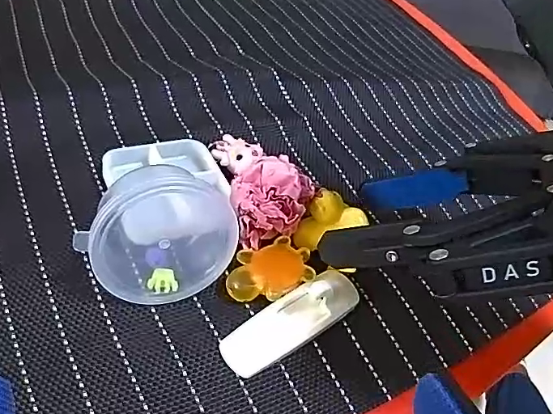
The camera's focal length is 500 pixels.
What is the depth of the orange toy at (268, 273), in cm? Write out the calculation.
Physical size ≈ 2.5 cm
Edge pixels: (260, 248), (277, 298)
Apparent size = sqrt((277 - 260)^2 + (298 - 248)^2) = 53 px
Depth = focal length * physical size / apparent size = 500 * 2.5 / 53 = 23.6 cm
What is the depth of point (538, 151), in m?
0.199
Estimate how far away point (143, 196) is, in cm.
18.0
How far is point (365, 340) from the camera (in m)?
0.223
